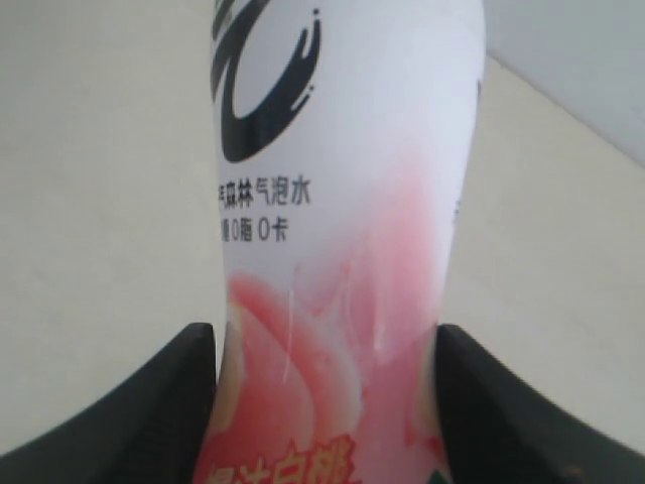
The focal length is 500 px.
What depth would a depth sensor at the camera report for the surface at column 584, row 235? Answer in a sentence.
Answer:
Its depth is about 38.7 centimetres.
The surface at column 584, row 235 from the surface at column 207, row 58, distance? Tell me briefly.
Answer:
Roughly 31.5 centimetres.
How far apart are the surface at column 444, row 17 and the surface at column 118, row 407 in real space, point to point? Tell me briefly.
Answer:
Straight line: 9.3 centimetres.
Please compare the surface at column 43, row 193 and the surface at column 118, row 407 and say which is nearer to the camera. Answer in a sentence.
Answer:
The surface at column 118, row 407 is nearer.
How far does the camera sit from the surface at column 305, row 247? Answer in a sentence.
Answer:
The camera is 9.4 centimetres from the surface at column 305, row 247.
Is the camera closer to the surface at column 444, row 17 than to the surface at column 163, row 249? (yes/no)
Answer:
yes
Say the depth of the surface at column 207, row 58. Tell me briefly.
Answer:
Roughly 36.5 centimetres.
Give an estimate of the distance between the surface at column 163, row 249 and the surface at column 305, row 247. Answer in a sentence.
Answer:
It comes to 26.7 centimetres.
